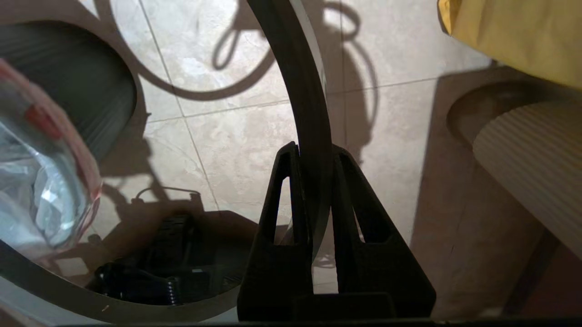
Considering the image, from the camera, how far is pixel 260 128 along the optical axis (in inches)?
23.11

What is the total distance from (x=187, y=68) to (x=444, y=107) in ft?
1.635

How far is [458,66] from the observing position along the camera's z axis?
54.2cm

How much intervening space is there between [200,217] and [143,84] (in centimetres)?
33.1

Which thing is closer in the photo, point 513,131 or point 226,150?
point 513,131

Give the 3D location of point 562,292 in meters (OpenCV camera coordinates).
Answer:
(0.813, 0.386, 0.861)

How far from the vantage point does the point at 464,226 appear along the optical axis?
80.7 cm

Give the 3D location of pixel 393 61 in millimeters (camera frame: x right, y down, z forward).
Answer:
(186, -185, 527)

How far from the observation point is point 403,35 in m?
0.503

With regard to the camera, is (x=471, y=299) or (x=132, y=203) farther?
(x=471, y=299)

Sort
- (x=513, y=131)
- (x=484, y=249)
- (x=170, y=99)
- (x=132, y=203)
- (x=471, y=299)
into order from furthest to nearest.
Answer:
(x=471, y=299), (x=484, y=249), (x=132, y=203), (x=170, y=99), (x=513, y=131)

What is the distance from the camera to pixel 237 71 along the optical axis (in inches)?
20.44

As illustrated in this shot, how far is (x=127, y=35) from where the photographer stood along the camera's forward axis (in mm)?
471

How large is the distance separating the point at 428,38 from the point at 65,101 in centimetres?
55.1

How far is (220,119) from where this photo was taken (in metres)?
0.569

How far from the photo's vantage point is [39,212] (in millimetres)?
349

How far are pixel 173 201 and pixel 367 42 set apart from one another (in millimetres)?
528

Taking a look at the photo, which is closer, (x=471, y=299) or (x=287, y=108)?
(x=287, y=108)

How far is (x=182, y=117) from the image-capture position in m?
0.561

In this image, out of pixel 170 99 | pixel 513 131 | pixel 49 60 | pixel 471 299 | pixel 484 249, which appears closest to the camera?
pixel 49 60

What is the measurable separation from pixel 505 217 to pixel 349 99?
1.976ft

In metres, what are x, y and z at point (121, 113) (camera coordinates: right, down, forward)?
(-0.272, -0.080, 0.475)

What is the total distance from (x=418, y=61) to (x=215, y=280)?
537 millimetres
